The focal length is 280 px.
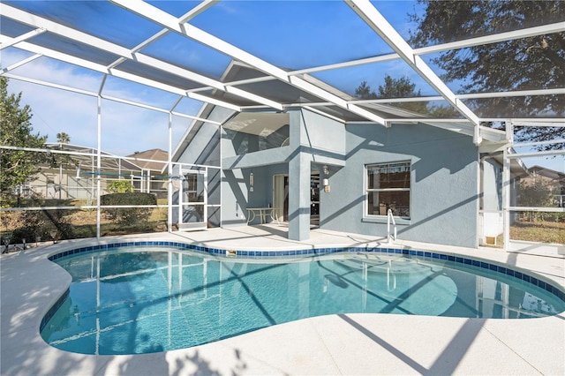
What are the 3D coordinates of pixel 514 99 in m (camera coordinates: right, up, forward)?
(4.47, 1.71, 5.44)

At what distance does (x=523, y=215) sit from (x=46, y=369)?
1103 centimetres

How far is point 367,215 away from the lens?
10.5 m

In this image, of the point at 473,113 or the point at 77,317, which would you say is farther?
the point at 473,113

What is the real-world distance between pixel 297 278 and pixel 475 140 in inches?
235

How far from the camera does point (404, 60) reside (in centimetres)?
425

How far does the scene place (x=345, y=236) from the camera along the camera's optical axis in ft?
33.1

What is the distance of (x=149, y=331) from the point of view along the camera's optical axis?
3955 mm

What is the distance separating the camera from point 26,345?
2900 mm

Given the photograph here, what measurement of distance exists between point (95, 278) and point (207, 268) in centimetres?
251

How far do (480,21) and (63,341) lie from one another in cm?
661

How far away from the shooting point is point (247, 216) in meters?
13.7

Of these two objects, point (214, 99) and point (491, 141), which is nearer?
point (491, 141)

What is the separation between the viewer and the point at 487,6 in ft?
10.6

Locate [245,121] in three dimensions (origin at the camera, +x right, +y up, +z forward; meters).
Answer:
(-1.57, 2.86, 12.09)

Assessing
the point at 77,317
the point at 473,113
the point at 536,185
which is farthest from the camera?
the point at 536,185

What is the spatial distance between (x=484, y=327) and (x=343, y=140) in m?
8.42

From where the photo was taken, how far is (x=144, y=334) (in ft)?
12.7

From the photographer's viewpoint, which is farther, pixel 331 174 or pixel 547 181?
pixel 331 174

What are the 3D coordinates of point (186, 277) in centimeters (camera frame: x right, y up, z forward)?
(-224, -210, 659)

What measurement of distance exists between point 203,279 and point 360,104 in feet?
19.3

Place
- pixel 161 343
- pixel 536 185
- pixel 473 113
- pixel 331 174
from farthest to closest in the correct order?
1. pixel 331 174
2. pixel 536 185
3. pixel 473 113
4. pixel 161 343

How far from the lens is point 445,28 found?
11.9 ft
